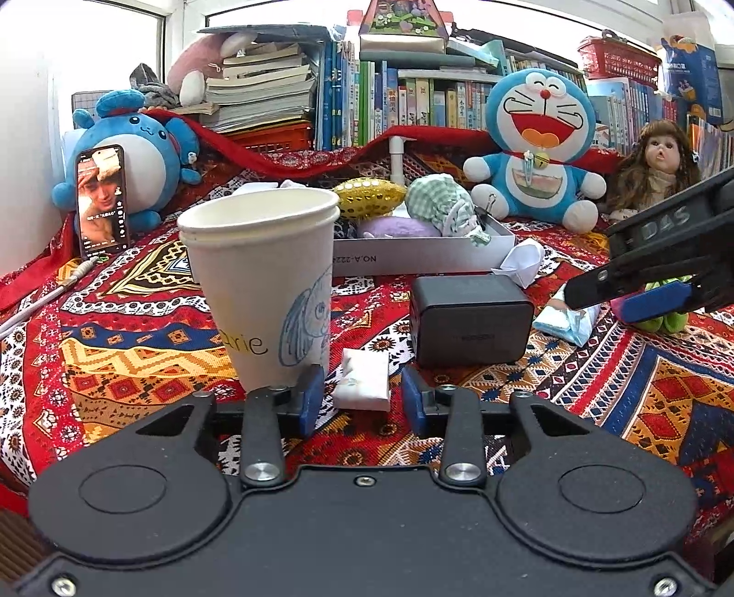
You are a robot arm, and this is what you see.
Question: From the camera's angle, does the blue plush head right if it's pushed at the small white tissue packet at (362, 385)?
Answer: Yes

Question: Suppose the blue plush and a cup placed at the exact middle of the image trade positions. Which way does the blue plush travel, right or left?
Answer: Right

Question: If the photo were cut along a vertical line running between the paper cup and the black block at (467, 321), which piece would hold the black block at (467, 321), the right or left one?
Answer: Right

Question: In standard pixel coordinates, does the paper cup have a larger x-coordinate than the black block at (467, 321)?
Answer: No

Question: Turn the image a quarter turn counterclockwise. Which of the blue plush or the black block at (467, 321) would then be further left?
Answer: The blue plush

